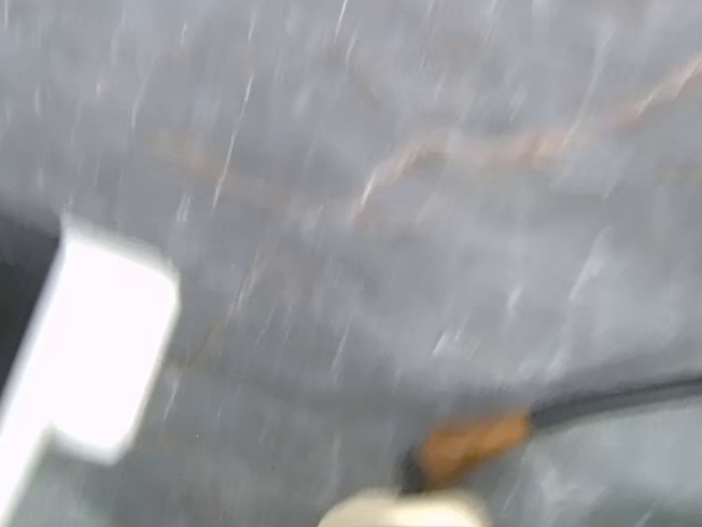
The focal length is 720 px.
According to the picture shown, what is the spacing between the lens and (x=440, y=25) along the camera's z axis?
0.245 metres

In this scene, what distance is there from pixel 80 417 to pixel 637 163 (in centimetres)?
17.4

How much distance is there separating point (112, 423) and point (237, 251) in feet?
0.407

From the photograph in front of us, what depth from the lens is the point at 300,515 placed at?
22.6 cm

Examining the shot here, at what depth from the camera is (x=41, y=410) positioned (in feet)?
0.398

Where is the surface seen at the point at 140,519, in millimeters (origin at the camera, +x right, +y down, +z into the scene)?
(-66, 76, 238)

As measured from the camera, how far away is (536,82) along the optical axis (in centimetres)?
23.3

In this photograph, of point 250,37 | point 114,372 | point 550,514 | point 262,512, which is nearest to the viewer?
point 114,372

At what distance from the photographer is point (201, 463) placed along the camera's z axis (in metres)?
0.237

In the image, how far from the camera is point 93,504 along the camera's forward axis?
24.3 centimetres

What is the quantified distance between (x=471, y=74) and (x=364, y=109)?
38 millimetres

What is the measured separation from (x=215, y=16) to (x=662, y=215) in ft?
0.553

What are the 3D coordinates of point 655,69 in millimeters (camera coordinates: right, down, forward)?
(98, -58, 224)

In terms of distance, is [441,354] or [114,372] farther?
[441,354]

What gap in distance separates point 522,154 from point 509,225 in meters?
0.022

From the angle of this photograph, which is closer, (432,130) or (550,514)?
(550,514)

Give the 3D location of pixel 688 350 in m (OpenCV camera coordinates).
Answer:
(0.100, 0.024, 0.207)

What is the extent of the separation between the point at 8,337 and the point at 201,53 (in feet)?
0.551

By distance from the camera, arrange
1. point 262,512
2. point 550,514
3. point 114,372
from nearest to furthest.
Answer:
point 114,372
point 550,514
point 262,512

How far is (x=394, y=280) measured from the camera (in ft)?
0.763

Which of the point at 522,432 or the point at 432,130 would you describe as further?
the point at 432,130

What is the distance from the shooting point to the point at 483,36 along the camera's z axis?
240 millimetres

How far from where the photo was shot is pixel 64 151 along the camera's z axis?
0.271m
